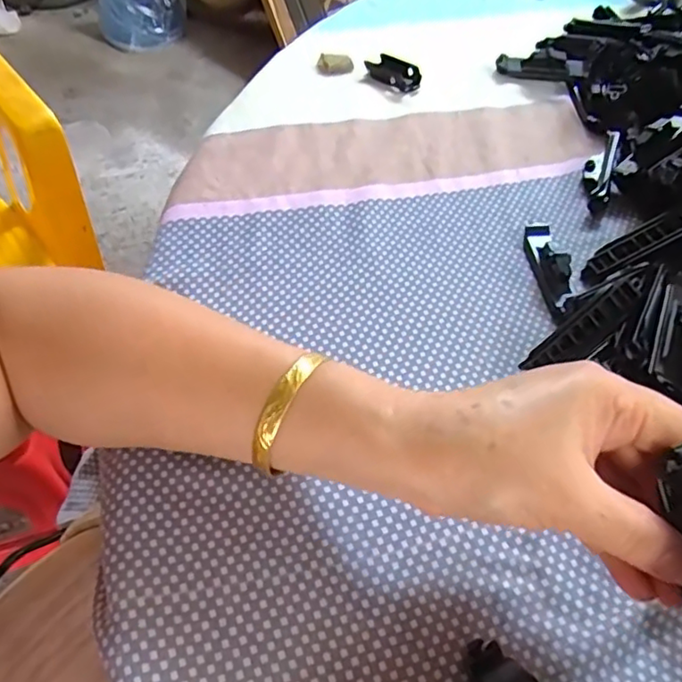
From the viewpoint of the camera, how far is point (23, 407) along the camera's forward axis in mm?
269

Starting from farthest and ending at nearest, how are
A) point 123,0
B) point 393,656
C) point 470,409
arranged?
point 123,0 → point 393,656 → point 470,409

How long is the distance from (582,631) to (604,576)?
0.028 meters

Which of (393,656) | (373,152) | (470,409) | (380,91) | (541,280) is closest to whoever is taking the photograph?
(470,409)

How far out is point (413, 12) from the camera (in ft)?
1.914

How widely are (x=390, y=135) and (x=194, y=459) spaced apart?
277 millimetres

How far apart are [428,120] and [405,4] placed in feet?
0.691

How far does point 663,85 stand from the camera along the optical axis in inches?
17.50

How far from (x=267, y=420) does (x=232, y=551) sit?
67 millimetres

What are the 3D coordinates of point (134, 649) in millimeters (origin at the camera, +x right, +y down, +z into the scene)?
(-80, 119, 233)

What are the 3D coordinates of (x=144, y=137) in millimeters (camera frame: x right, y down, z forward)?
(-605, -627, 1859)

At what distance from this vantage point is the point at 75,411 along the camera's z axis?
0.858 feet

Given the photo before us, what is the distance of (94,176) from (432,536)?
5.328 feet

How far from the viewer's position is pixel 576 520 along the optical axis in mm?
199

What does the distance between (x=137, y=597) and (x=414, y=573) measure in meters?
0.115

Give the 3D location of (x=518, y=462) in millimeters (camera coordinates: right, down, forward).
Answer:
(58, 40, 197)

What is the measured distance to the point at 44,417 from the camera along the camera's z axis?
267mm

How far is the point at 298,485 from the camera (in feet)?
0.908

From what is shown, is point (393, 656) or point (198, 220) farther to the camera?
point (198, 220)

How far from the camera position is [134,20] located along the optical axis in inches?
80.22

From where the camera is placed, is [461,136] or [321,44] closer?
[461,136]

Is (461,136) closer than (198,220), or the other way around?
(198,220)

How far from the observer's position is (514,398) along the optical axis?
0.210m
